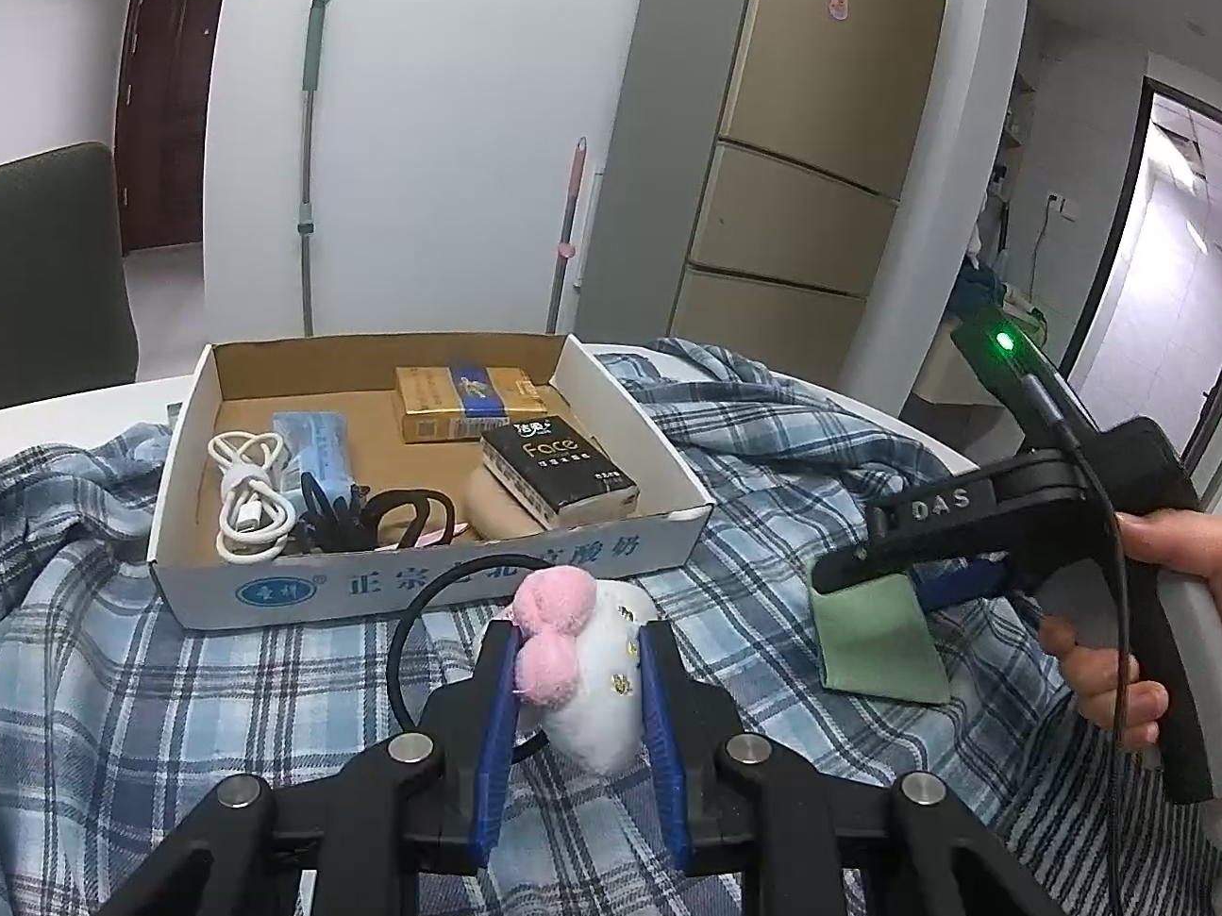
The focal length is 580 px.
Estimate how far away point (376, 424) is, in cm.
32.6
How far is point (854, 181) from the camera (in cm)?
98.8
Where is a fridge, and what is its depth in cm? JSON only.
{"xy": [781, 53], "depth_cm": 77.1}
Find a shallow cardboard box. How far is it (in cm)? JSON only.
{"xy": [242, 380], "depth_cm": 30.8}
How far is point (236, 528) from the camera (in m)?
0.19
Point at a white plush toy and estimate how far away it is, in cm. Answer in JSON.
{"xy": [577, 661], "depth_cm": 11.2}
